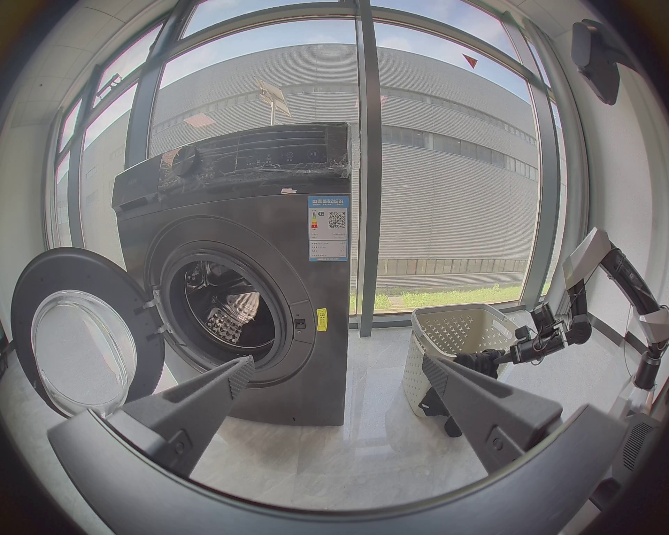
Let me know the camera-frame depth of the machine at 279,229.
29.8 cm

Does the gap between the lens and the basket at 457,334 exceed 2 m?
No

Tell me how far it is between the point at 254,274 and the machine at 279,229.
10.3 cm

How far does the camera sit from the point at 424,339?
48.6 cm

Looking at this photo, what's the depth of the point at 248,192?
27.3 cm

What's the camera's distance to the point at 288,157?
25.6 cm

